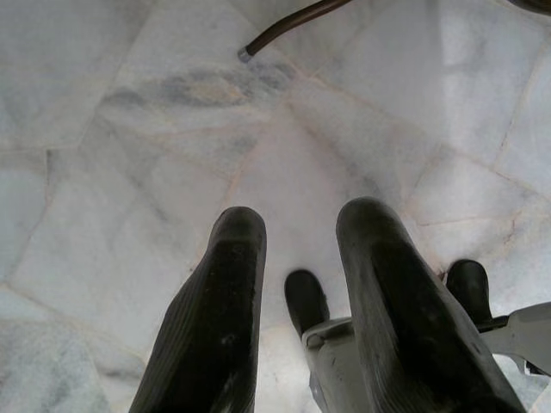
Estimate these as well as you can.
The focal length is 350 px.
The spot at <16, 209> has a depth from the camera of six hundred seventy-five millimetres.
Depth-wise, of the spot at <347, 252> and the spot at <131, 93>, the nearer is the spot at <347, 252>.
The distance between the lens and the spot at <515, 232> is six hundred thirty-one millimetres.
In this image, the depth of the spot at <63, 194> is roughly six hundred seventy-two millimetres.
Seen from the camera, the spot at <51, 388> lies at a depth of six hundred fifty-three millimetres.
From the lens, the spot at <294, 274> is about six hundred thirty-six millimetres away.
